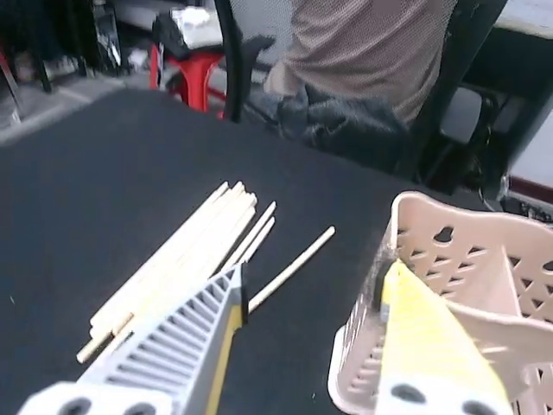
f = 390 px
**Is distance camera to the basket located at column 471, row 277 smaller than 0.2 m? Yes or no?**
No

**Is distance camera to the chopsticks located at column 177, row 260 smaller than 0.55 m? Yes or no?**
Yes

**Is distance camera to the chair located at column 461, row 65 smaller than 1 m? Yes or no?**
Yes

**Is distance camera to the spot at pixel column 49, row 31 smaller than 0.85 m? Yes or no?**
No

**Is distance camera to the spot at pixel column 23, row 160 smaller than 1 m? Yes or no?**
Yes

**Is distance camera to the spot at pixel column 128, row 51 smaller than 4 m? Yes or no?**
Yes

